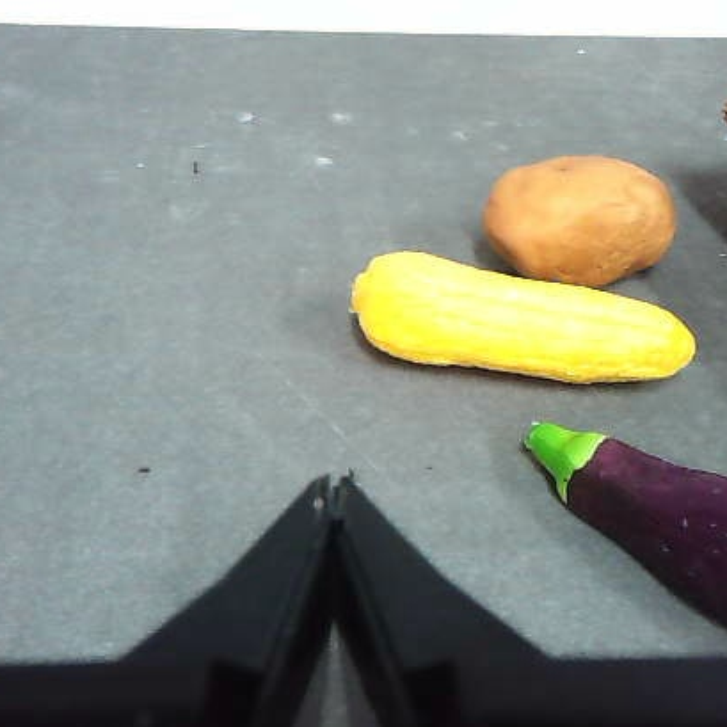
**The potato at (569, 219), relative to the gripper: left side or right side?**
I'd say right.

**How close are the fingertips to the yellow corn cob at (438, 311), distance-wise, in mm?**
183 millimetres, roughly.

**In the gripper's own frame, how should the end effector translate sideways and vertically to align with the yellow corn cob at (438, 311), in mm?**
Move 41 millimetres right and 25 millimetres down.

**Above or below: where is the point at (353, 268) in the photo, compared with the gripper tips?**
The point at (353, 268) appears above the gripper tips in the photo.

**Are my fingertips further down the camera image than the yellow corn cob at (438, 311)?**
Yes.

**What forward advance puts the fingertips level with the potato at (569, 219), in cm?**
23.3 centimetres in the pointing direction.

